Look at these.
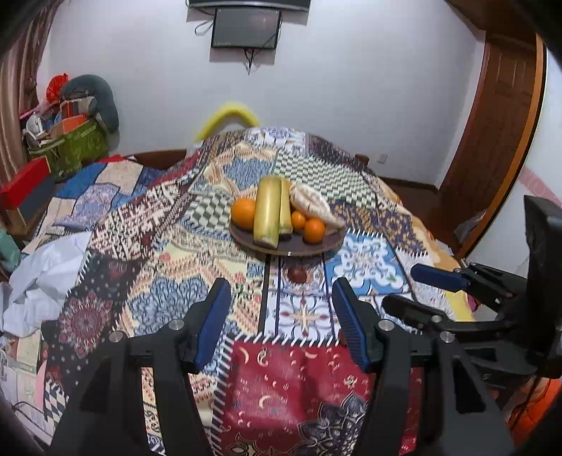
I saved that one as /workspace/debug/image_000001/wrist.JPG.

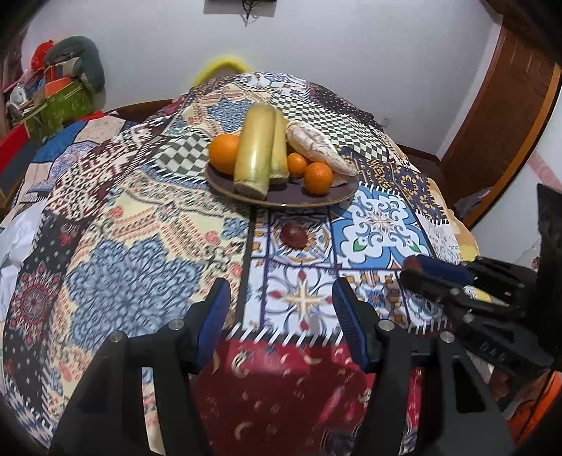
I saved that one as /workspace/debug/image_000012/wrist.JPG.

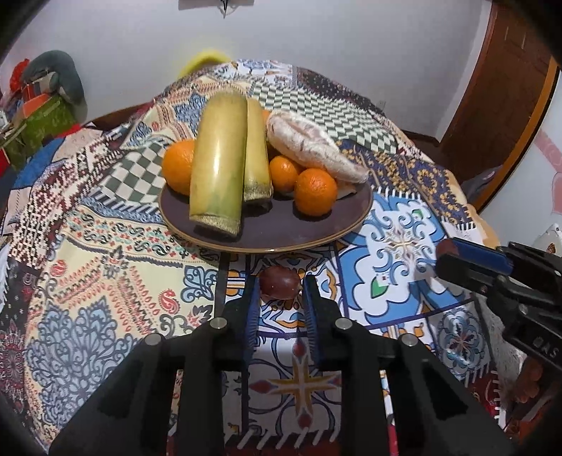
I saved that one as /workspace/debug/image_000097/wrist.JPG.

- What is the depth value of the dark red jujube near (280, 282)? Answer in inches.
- 5.0 in
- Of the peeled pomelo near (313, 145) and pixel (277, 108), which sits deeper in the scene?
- Pixel (277, 108)
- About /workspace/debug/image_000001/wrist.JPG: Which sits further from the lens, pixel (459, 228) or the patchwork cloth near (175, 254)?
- Pixel (459, 228)
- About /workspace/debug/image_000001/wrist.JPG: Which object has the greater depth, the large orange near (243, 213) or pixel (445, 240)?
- Pixel (445, 240)
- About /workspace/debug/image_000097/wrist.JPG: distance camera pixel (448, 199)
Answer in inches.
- 10.0 in
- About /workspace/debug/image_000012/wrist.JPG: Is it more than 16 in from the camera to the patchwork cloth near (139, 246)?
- No
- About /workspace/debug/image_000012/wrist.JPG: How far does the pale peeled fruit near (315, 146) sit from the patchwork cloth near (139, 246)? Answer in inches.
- 8.2 in
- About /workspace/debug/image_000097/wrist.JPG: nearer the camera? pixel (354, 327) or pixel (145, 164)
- Pixel (354, 327)
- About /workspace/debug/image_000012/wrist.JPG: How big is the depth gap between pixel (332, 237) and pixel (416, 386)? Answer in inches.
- 4.1 in
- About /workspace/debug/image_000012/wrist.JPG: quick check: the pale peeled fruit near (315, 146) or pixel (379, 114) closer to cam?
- The pale peeled fruit near (315, 146)
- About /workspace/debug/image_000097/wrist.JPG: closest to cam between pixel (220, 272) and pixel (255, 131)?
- Pixel (220, 272)
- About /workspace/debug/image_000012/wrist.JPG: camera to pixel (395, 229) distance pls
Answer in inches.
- 9.4 in
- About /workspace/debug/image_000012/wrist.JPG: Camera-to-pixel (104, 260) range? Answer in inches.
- 5.5 in
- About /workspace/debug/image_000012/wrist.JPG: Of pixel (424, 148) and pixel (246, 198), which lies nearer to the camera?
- Pixel (246, 198)
